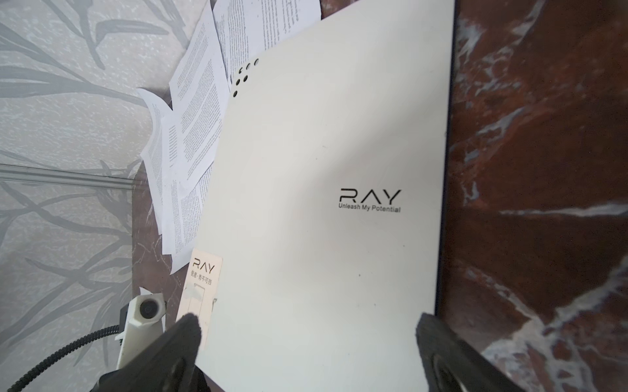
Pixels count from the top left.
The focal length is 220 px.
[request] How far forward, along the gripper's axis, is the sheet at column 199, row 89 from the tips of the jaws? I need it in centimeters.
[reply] I'd say 39.0 centimeters.
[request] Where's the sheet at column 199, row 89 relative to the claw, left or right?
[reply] I'm going with left.
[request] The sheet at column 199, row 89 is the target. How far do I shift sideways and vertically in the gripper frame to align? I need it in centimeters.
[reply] Move the gripper 19.1 centimeters left and 7.3 centimeters up.
